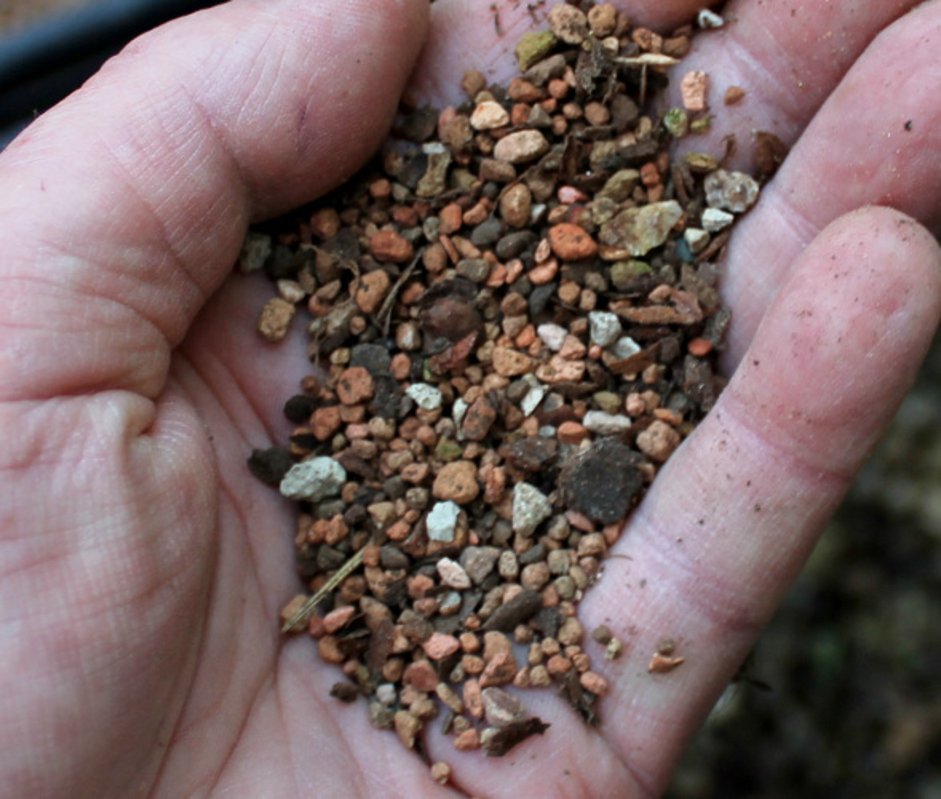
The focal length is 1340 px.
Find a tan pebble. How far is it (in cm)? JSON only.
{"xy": [521, 147], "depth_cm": 14.1}
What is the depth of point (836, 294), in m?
0.126
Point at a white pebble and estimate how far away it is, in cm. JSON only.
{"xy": [313, 480], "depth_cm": 13.8}
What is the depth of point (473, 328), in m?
0.140
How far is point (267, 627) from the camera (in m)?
0.136
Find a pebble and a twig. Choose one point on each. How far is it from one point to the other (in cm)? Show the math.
Pebble: at (603, 481), depth ≈ 13.5 cm
Twig: at (323, 592), depth ≈ 13.7 cm
Difference across the image ≈ 3.1 cm
Depth difference = 13.7 - 13.5 = 0.2 cm
Distance = √(difference across the image² + depth difference²) = √(3.1² + 0.2²) = 3.1 cm
